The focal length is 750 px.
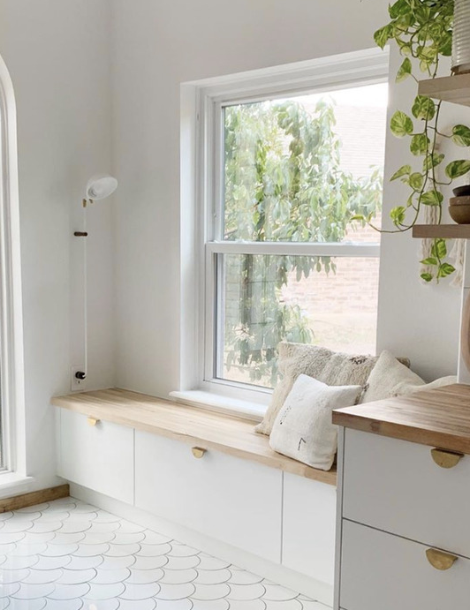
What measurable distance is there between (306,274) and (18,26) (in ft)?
5.57

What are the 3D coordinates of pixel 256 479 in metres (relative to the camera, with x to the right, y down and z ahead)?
(0.08, 0.63, 2.70)

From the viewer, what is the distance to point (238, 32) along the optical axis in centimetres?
314

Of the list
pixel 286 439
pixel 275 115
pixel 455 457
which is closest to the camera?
pixel 455 457

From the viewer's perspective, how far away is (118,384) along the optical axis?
12.6 ft

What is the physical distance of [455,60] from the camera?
6.21 feet

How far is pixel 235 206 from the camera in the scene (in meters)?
3.43

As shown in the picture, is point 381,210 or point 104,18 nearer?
point 381,210

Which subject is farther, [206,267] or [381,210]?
[206,267]

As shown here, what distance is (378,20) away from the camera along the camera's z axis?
8.73 ft

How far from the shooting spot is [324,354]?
115 inches

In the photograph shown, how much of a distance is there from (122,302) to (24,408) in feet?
2.37

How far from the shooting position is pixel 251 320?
3397 mm

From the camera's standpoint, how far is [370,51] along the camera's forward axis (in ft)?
8.98

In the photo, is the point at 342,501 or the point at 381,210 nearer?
the point at 342,501

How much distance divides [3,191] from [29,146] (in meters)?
0.24

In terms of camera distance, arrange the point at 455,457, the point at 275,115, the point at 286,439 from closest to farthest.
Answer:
1. the point at 455,457
2. the point at 286,439
3. the point at 275,115

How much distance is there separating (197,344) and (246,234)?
592mm

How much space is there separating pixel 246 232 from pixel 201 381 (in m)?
0.76

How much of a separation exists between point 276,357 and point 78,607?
4.36ft

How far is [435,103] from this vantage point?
2469 mm

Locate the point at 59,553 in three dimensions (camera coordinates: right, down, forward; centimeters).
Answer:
(-71, 101, 299)

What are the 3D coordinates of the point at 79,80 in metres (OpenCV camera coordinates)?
(-0.75, -1.08, 3.57)
